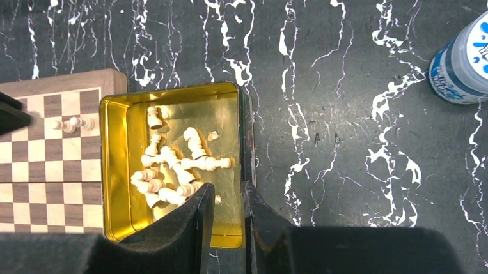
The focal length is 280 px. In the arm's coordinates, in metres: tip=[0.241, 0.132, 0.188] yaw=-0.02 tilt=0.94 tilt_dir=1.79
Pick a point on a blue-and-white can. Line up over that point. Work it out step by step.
Blue-and-white can: pixel (470, 65)
Spot straight below the gripper: (277, 175)
Error right in the image ≈ 0.159 m
Error up in the image ≈ 0.087 m
Image right, in the arm's axes = (cos(yaw), sin(yaw)) = (cos(-0.02), sin(-0.02)) = (1.000, -0.020)
Image up, in the arm's axes = (-sin(yaw), cos(yaw)) = (0.020, 1.000)
Move = error right × image right + error up × image up = 0.159 × (1.000, -0.020) + 0.087 × (0.020, 1.000) = (0.161, 0.084) m
Goal = tip + move = (0.241, 0.132) + (0.161, 0.084) = (0.402, 0.216) m
Length of the move = √(0.161² + 0.084²) = 0.182 m
Lined up before moving (within 0.02 m)? 0.182 ≥ 0.02, so no
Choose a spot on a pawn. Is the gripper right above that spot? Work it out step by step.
Pawn: pixel (154, 121)
Spot straight below the gripper: (277, 175)
Error right in the image ≈ -0.147 m
Error up in the image ≈ 0.065 m
Image right, in the arm's axes = (cos(yaw), sin(yaw)) = (cos(-0.02), sin(-0.02)) = (1.000, -0.020)
Image up, in the arm's axes = (-sin(yaw), cos(yaw)) = (0.020, 1.000)
Move = error right × image right + error up × image up = -0.147 × (1.000, -0.020) + 0.065 × (0.020, 1.000) = (-0.146, 0.068) m
Goal = tip + move = (0.241, 0.132) + (-0.146, 0.068) = (0.095, 0.200) m
Length of the move = √((-0.146)² + 0.068²) = 0.161 m
Lined up (within 0.02 m)? 0.161 ≥ 0.02, so no
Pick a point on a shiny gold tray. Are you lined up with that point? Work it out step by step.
Shiny gold tray: pixel (210, 106)
Spot straight below the gripper: (277, 175)
Error right in the image ≈ -0.079 m
Error up in the image ≈ 0.081 m
Image right, in the arm's axes = (cos(yaw), sin(yaw)) = (cos(-0.02), sin(-0.02)) = (1.000, -0.020)
Image up, in the arm's axes = (-sin(yaw), cos(yaw)) = (0.020, 1.000)
Move = error right × image right + error up × image up = -0.079 × (1.000, -0.020) + 0.081 × (0.020, 1.000) = (-0.077, 0.083) m
Goal = tip + move = (0.241, 0.132) + (-0.077, 0.083) = (0.164, 0.215) m
Length of the move = √((-0.077)² + 0.083²) = 0.113 m
Lined up (within 0.02 m)? 0.113 ≥ 0.02, so no
